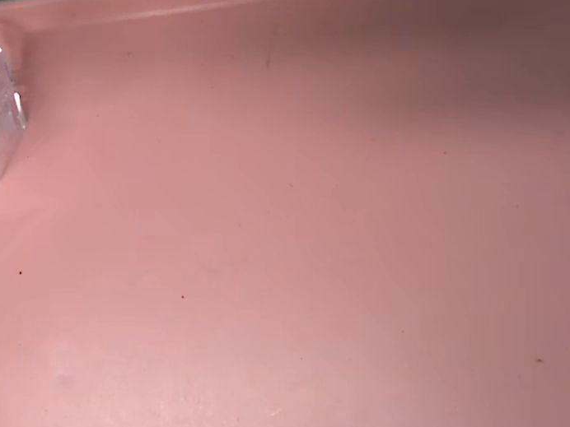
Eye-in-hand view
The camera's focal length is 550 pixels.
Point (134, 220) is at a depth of 19.3 cm.
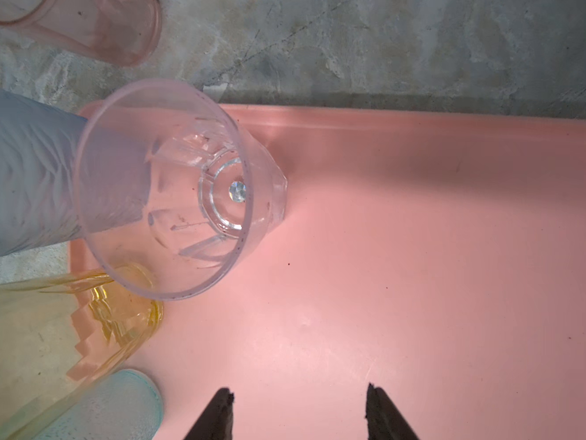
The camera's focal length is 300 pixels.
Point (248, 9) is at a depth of 20.2 cm.
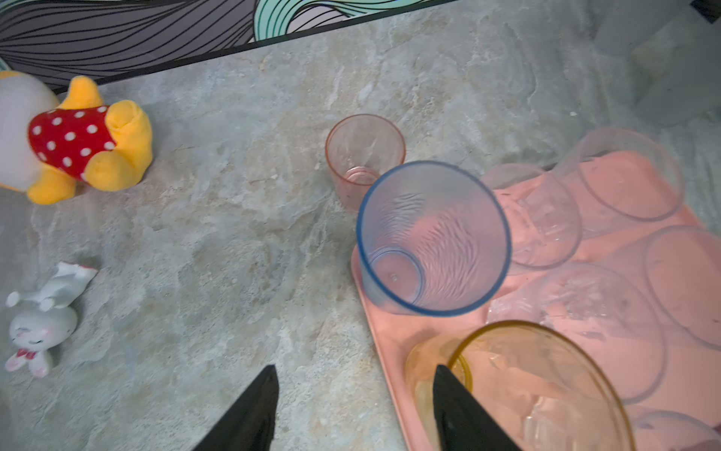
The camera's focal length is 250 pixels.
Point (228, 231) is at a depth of 28.9 cm.
